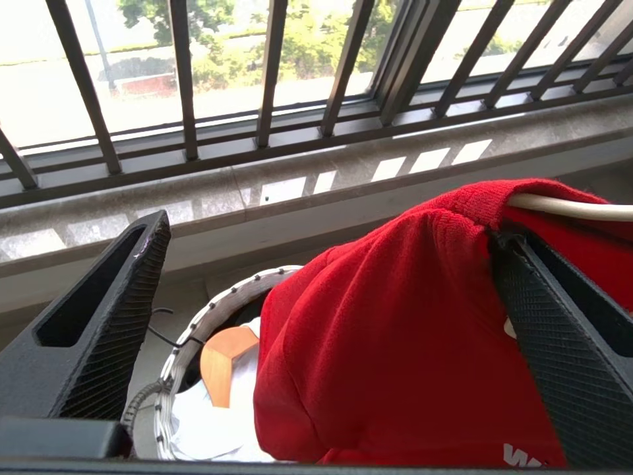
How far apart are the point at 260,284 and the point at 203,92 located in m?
0.327

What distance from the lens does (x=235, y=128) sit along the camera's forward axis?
76.9cm

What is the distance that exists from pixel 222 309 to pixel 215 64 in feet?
1.232

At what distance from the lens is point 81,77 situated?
528 millimetres

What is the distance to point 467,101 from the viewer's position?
93.9 centimetres

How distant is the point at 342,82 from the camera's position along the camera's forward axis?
71.5cm

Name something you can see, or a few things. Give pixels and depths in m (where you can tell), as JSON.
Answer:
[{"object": "wooden hanger", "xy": [221, 363]}, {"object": "laundry basket", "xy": [211, 311], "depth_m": 0.620}, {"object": "garment", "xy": [384, 330]}]

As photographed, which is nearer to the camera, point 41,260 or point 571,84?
point 41,260

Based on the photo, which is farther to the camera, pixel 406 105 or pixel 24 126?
pixel 406 105

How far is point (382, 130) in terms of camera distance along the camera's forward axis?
2.800 ft

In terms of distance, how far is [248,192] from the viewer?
78.4cm

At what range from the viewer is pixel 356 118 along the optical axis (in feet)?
2.819

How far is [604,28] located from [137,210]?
1.011 meters

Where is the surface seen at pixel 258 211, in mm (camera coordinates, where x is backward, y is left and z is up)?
(-787, 108, 49)

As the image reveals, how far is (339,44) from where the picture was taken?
2.370ft

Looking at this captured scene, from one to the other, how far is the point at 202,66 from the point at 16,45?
0.798ft

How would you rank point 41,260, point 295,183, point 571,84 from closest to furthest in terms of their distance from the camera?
1. point 41,260
2. point 295,183
3. point 571,84

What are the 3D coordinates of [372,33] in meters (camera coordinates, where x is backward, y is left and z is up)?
(-0.768, -0.098, 0.361)
